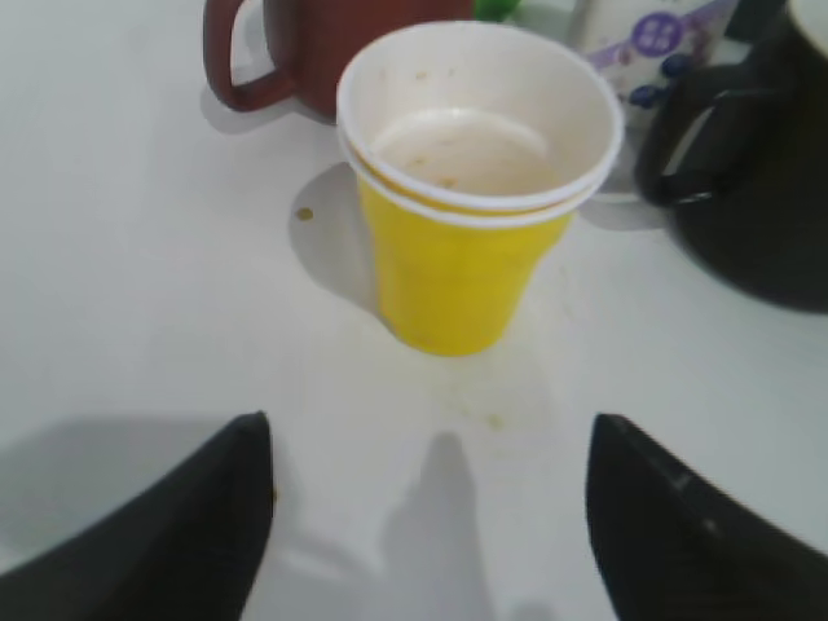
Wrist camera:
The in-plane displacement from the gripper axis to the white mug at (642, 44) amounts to 3.4 in to the right and 3.0 in up.
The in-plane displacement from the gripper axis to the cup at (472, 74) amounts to 0.5 in to the right and 2.7 in up.
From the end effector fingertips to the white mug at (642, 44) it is 8.1 in.
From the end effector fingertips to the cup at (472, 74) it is 4.7 in.
